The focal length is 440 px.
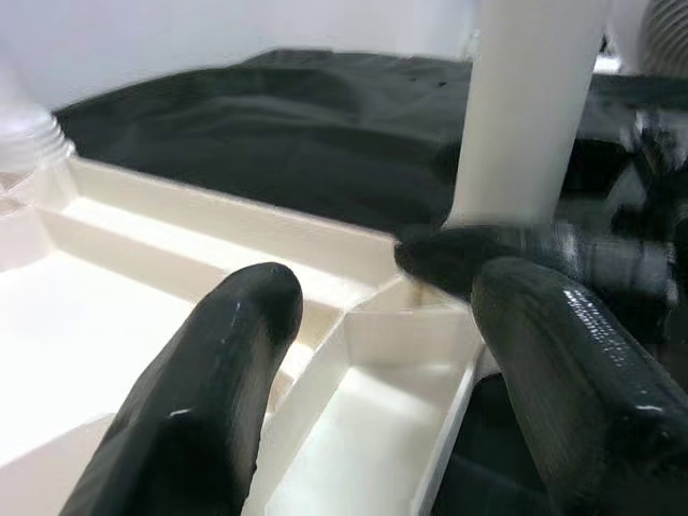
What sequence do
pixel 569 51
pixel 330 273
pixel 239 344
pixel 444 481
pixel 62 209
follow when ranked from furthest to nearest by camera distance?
pixel 62 209 → pixel 330 273 → pixel 444 481 → pixel 569 51 → pixel 239 344

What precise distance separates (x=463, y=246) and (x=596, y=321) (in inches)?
2.69

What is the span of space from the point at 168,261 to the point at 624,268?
0.223 metres

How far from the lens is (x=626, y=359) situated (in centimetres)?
5.9

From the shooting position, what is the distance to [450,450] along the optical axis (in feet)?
0.502

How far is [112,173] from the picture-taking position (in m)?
0.281

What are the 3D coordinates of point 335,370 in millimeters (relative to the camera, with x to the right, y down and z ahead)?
(-4, 48, 187)

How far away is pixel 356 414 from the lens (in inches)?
7.06

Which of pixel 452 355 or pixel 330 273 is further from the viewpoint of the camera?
pixel 330 273

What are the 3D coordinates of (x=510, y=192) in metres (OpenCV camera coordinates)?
(0.055, -0.022, 0.144)

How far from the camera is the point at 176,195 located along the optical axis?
10.28 inches

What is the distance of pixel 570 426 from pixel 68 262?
314 mm

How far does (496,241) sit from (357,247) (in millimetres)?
95

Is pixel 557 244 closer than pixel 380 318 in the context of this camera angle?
Yes

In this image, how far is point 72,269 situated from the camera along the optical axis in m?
0.283

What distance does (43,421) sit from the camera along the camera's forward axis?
0.193 metres

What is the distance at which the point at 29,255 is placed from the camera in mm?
293

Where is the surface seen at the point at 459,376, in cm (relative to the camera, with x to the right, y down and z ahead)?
(4.8, 5.0, 18.3)

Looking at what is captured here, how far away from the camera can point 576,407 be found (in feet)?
0.200

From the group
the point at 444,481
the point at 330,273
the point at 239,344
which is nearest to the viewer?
the point at 239,344

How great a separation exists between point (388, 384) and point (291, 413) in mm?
46

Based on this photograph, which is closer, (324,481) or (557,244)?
(557,244)

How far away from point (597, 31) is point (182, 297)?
0.748 ft
